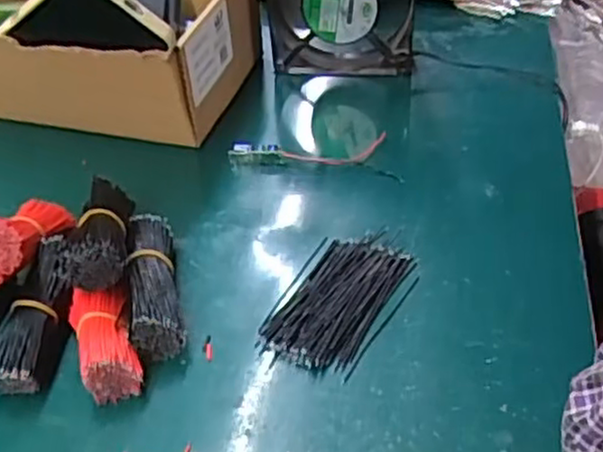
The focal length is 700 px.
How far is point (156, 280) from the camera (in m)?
0.415
